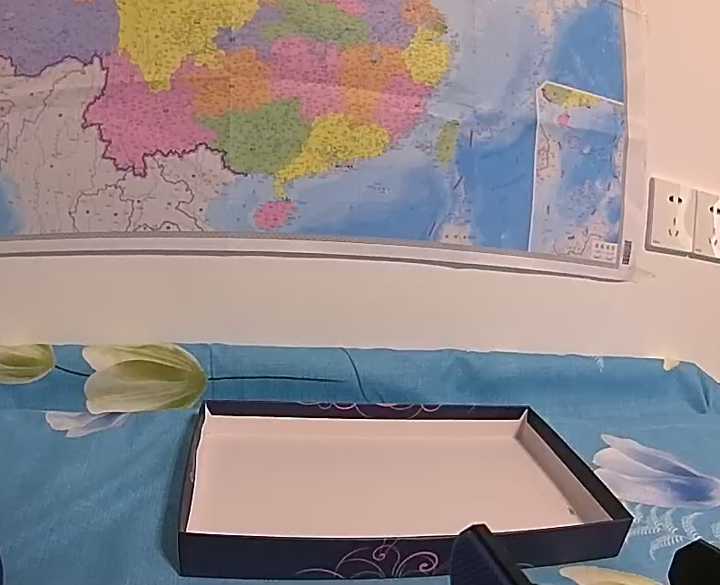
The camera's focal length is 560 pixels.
### which of the spot at column 131, row 221 and the spot at column 557, row 192 does the camera see from farther away
the spot at column 557, row 192

### Now find how far the spot at column 557, row 192 is from the spot at column 431, row 181. (Unit: millimeters)
154 mm

### What's the z-distance of the spot at column 105, row 196 from the camera? (Unit: millimeters)
492 mm

### What's the distance between the spot at column 17, row 36 and the spot at column 131, row 221? (Unit: millimeters)
232 mm

### What's the depth of the spot at column 465, row 416 in this frame? (Unit: millimeters)
489 mm

### Camera-to-spot at column 431, row 181 range? (Unit: millimeters)
562 mm

